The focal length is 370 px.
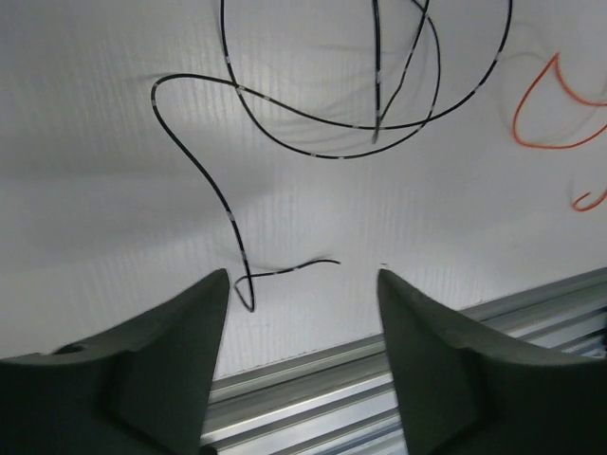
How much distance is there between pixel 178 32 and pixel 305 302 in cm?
15.7

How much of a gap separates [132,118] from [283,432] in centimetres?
22.5

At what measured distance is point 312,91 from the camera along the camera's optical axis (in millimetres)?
182

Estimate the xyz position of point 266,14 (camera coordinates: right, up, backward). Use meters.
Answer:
(-0.012, 0.100, -0.162)

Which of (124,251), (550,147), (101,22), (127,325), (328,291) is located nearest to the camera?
(127,325)

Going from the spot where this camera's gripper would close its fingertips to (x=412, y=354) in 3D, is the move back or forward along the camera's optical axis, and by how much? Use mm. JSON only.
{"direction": "back", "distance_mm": 49}

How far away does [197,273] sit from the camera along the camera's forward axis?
19.5cm

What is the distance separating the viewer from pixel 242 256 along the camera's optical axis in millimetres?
201

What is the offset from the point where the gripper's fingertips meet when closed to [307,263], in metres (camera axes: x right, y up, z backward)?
(0.010, 0.003, -0.068)

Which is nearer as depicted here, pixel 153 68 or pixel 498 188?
pixel 153 68

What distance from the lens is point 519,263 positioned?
0.949 ft

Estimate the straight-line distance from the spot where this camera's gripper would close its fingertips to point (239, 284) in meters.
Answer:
0.065

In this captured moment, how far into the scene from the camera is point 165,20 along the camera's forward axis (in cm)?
15.0

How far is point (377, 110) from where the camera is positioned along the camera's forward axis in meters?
0.197

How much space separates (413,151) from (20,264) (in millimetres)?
207

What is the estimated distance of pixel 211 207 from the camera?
0.607 feet

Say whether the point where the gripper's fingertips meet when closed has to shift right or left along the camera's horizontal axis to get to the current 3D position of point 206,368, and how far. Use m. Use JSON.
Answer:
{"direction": "left", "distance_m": 0.026}

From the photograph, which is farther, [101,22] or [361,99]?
[361,99]

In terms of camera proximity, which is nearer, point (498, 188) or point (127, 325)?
point (127, 325)

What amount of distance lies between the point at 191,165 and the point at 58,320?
3.86 inches

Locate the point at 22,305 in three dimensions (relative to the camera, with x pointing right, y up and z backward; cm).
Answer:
(-12.4, -3.0, -17.0)

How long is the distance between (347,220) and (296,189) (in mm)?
39

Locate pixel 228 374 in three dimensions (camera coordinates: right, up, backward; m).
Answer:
(-0.041, -0.084, -0.228)

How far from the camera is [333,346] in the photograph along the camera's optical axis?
0.250 m

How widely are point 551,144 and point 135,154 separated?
0.884ft

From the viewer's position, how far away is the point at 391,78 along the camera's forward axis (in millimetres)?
193

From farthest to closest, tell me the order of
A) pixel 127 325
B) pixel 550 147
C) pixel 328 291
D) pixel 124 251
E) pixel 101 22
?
pixel 550 147, pixel 328 291, pixel 124 251, pixel 101 22, pixel 127 325
